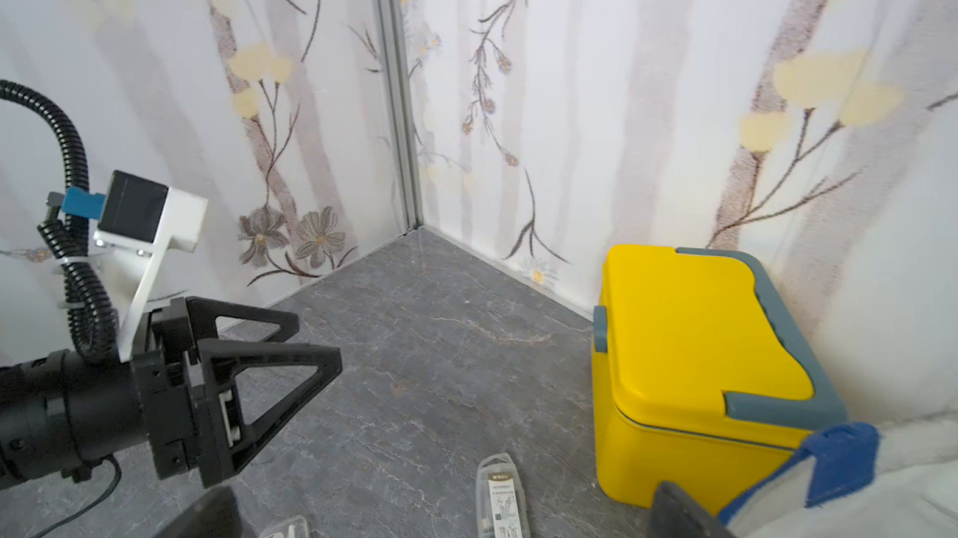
Q1. If we cropped this photo down to only its right half, would the part of the yellow box @ column 712, row 387 still be in it?
A1. yes

Q2. Suppose the planner mirrors the frame horizontally. Which side, right or left, holds the yellow box @ column 712, row 387?
A2. left

